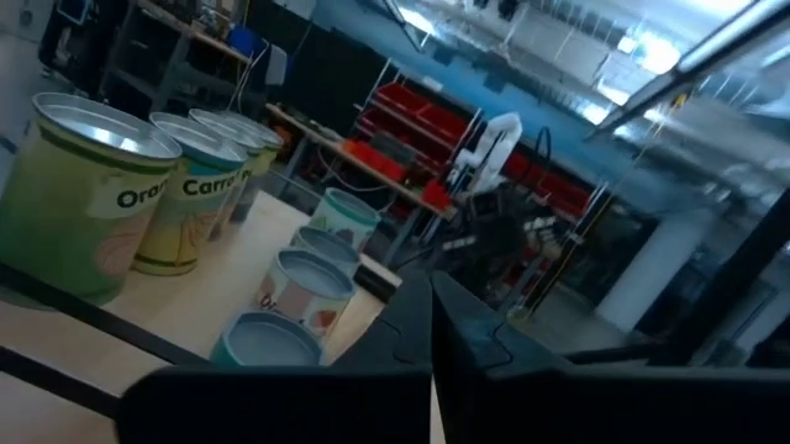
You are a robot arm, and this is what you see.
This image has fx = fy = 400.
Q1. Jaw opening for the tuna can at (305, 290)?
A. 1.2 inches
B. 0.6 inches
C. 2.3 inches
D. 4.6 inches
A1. C

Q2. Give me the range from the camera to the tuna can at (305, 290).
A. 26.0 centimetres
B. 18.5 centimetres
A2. A

